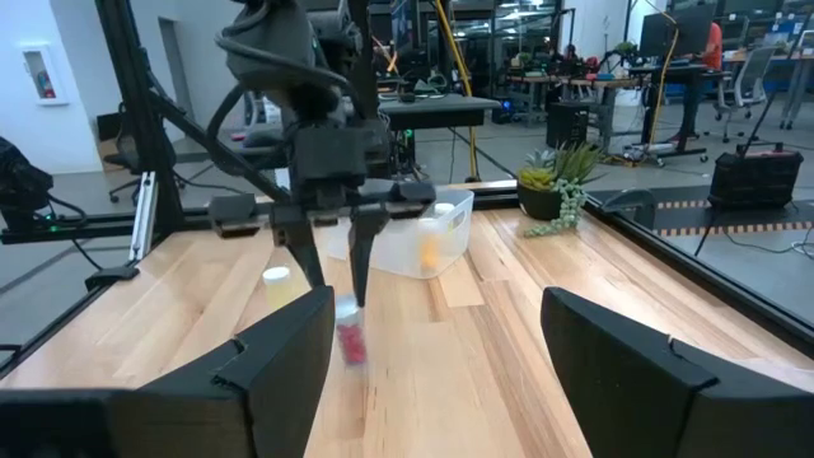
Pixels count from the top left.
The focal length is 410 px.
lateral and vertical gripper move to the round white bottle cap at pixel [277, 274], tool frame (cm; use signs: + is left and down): [13.9, 13.1]
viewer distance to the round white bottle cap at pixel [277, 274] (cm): 42.0
